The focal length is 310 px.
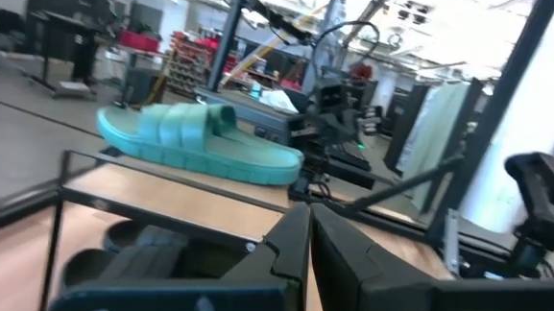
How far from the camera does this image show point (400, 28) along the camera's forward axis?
3845 millimetres

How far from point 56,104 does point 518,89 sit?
3.534m

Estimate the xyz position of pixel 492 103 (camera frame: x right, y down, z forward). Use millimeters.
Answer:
(443, -108, 631)

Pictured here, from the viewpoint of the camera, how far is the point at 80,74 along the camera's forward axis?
355.1cm

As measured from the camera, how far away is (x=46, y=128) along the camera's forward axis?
8.093 feet

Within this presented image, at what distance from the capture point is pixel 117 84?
3.762m

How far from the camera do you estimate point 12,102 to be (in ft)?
8.944

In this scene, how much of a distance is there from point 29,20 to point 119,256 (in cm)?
405.6

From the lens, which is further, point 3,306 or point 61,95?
point 61,95

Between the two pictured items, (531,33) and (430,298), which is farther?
(531,33)

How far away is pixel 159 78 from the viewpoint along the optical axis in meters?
3.614

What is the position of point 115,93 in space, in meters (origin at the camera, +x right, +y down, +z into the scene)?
(-1.896, -0.726, 3.670)

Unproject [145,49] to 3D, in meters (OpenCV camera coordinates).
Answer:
(-1.542, -1.242, 3.665)

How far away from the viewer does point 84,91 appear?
3369 mm

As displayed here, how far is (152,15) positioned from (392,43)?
3043 millimetres

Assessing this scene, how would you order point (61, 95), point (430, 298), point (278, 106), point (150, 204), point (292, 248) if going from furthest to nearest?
point (61, 95), point (278, 106), point (150, 204), point (292, 248), point (430, 298)

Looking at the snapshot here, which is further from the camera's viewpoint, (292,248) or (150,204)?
(150,204)

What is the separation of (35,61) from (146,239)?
4180 mm

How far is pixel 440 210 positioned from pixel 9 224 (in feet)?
2.560

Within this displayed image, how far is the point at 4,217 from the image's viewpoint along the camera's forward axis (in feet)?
1.195

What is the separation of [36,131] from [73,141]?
0.885 ft

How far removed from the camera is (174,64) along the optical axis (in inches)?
148.08

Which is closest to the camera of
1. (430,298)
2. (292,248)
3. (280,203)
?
(430,298)
